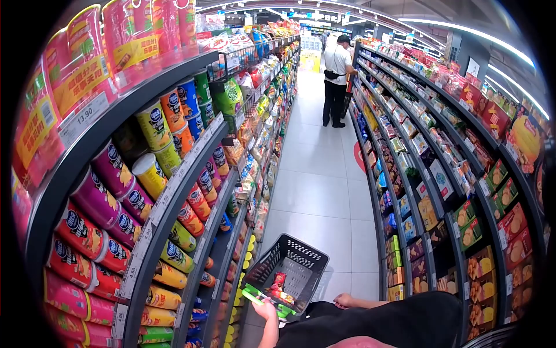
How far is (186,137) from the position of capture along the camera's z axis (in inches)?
16.96

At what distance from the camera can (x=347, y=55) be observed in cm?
200.3

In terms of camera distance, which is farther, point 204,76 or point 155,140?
point 204,76

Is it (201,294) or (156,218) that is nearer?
(156,218)

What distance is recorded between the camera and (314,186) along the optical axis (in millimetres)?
2001

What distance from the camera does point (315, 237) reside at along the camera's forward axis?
1.691 m

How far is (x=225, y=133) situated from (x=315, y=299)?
140.8cm

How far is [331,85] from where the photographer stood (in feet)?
7.903

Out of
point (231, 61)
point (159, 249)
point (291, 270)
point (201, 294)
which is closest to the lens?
point (159, 249)

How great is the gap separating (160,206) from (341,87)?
2812 mm

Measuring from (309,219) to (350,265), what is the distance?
62.2cm

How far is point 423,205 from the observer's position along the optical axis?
109.9cm

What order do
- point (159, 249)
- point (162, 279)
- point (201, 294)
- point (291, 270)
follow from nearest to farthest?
1. point (159, 249)
2. point (162, 279)
3. point (201, 294)
4. point (291, 270)

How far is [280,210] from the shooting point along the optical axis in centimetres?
178.8

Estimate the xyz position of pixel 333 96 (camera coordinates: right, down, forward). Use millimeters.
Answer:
(808, -1386, 2655)

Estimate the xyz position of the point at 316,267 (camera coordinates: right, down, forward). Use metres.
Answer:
(0.246, 0.682, 1.260)

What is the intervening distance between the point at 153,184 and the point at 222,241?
622mm

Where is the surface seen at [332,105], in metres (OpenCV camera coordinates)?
(0.813, -1.264, 2.767)

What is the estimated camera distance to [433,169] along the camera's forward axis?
3.392 feet

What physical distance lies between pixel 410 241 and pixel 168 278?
5.167ft

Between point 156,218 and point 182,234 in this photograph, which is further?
point 182,234

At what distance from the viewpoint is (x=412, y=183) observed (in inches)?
52.81

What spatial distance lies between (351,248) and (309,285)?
0.615 metres
